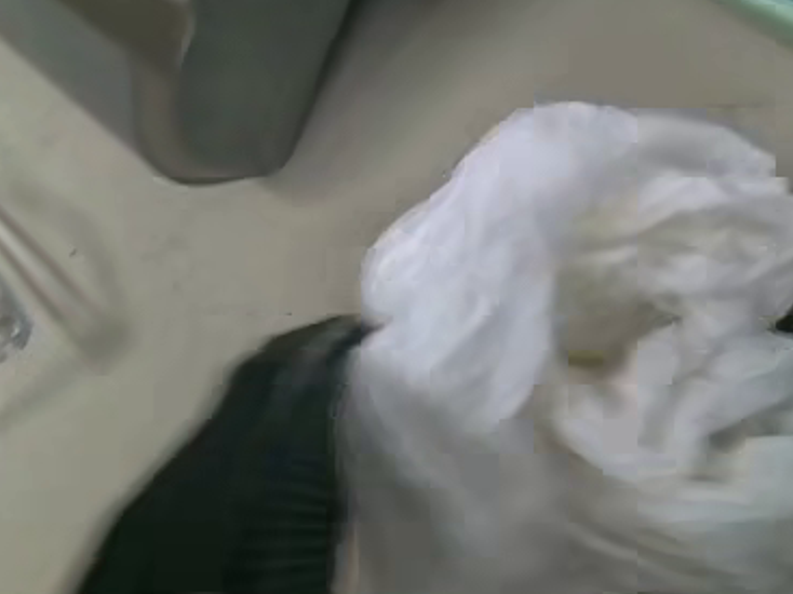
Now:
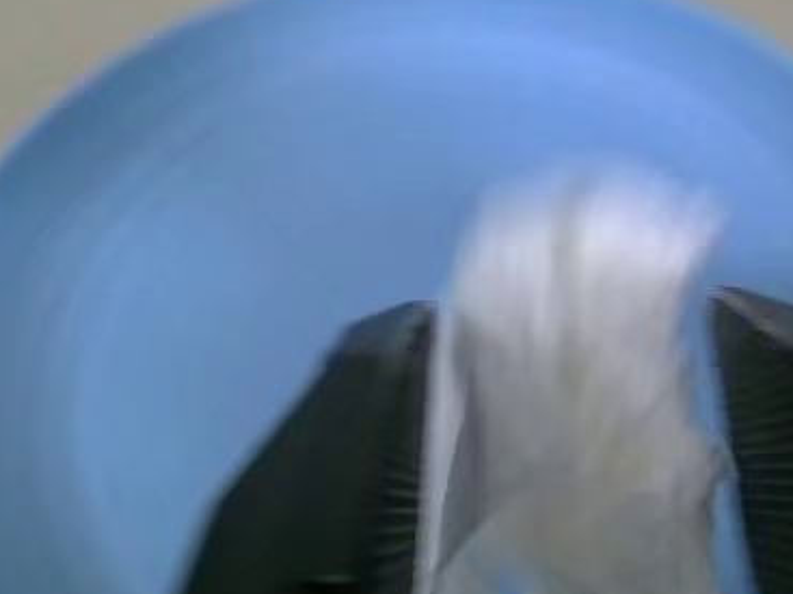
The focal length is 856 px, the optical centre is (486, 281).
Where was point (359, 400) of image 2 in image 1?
on the gripper
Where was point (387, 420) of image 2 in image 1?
on the gripper
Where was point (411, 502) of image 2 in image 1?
on the gripper
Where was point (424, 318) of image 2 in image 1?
on the gripper
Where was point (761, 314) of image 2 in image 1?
on the gripper
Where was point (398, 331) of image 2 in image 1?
on the gripper
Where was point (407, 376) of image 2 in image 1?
on the gripper
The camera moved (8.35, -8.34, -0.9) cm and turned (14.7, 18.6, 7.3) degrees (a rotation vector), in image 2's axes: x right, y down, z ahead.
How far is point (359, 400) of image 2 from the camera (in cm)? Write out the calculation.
Match in image 1: it moves with the camera, so can't triangulate
Estimated depth ≈ 7.6 cm
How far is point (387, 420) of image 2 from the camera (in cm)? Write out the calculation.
Match in image 1: it moves with the camera, so can't triangulate
Estimated depth ≈ 7.5 cm
